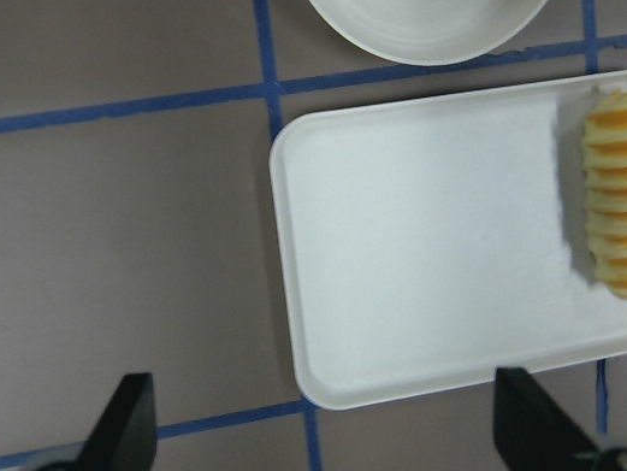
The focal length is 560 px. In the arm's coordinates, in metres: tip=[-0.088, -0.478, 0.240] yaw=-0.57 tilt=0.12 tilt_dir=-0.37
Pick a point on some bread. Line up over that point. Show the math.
Bread: pixel (622, 128)
Spot straight below the gripper: (257, 233)
Error right in the picture ≈ 0.250 m
Error up in the picture ≈ 0.070 m
Picture right, in the arm's axes = (cos(yaw), sin(yaw)) = (cos(-0.57), sin(-0.57)) = (0.842, -0.540)
Picture up, in the arm's axes = (-sin(yaw), cos(yaw)) = (0.540, 0.842)
Move = error right × picture right + error up × picture up = 0.250 × (0.842, -0.540) + 0.070 × (0.540, 0.842) = (0.248, -0.076) m
New position = tip + move = (-0.088, -0.478) + (0.248, -0.076) = (0.160, -0.554) m
Distance to move = √(0.248² + (-0.076)²) = 0.259 m
Already lined up (within 0.02 m)? 0.259 ≥ 0.02, so no
